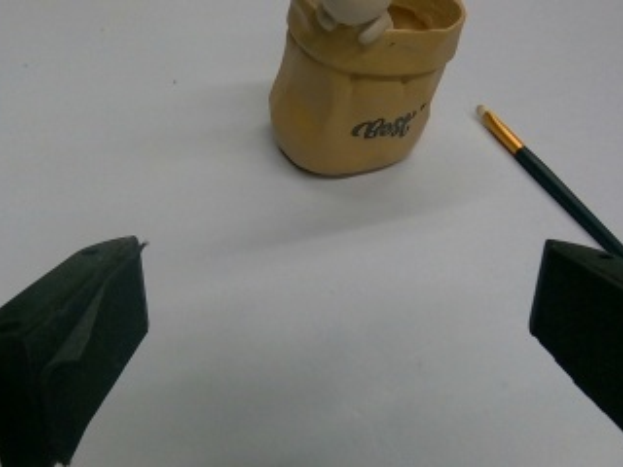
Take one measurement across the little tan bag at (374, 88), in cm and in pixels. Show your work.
True size ≈ 8.1 cm
Edge pixels: (271, 88), (437, 88)
Size in the image = 437 - 271 = 166 px
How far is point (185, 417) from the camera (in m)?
0.138
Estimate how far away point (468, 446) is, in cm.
14.2
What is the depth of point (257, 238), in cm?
19.0
